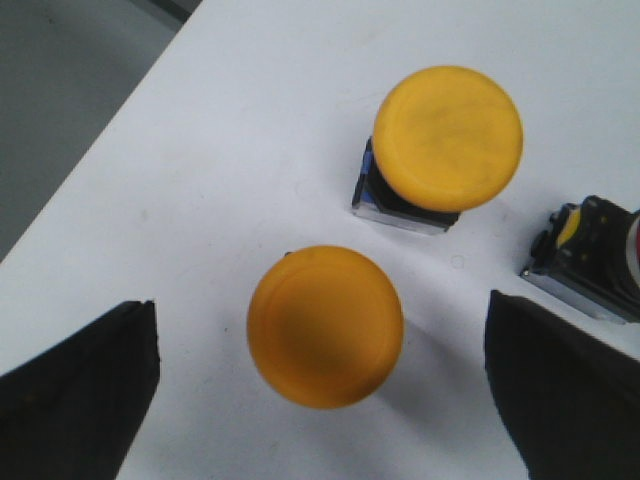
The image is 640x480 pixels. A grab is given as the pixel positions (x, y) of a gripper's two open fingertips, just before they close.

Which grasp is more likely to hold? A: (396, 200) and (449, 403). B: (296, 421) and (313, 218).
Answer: B

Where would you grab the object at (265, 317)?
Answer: [[220, 321], [427, 316]]

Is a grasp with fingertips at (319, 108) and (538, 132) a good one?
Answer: Yes

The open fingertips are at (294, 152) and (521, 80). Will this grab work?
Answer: Yes

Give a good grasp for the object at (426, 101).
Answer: [[347, 106], [505, 226]]

